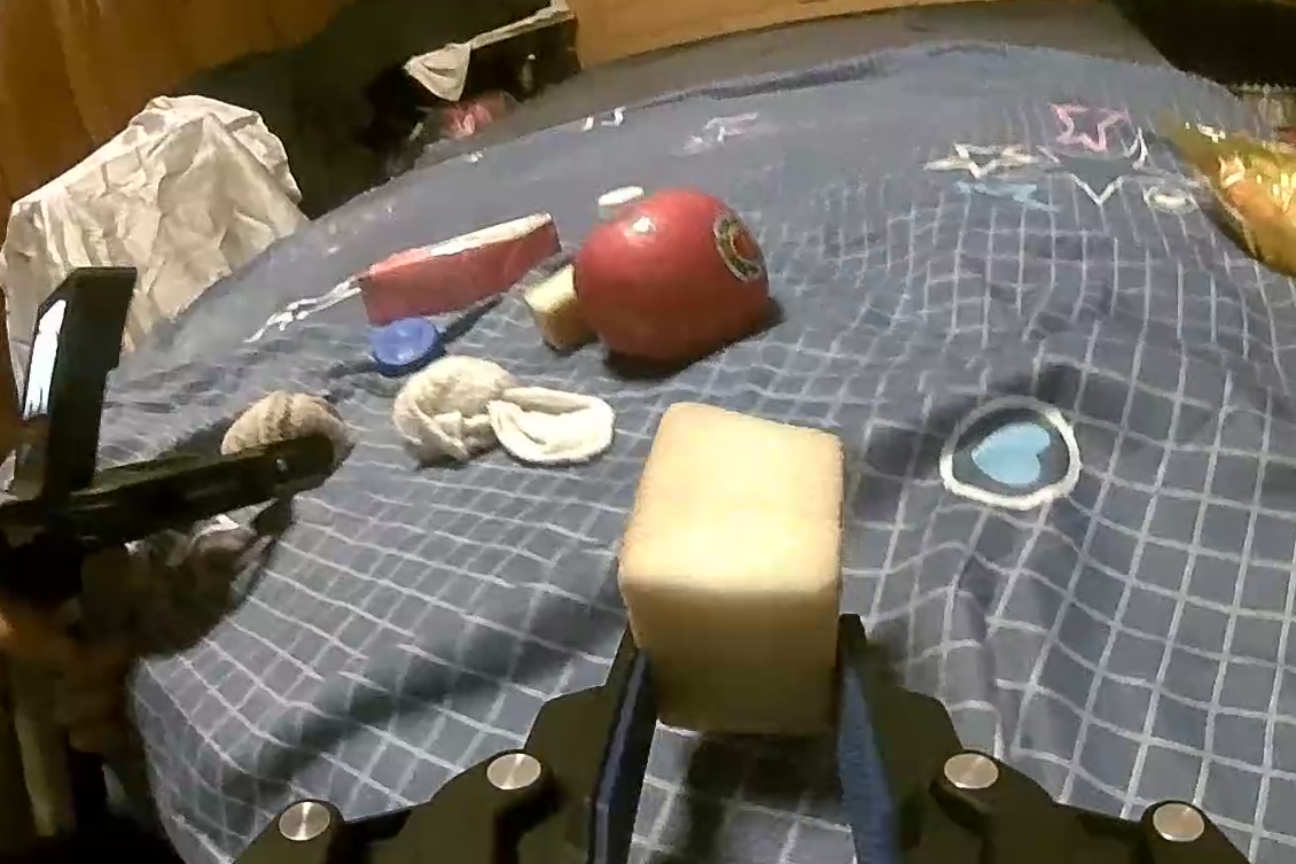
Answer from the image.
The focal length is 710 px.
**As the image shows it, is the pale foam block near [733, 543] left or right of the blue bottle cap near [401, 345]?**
right

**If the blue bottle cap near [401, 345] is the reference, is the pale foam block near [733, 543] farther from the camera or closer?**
closer

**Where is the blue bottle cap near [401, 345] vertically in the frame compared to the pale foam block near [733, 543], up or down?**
up

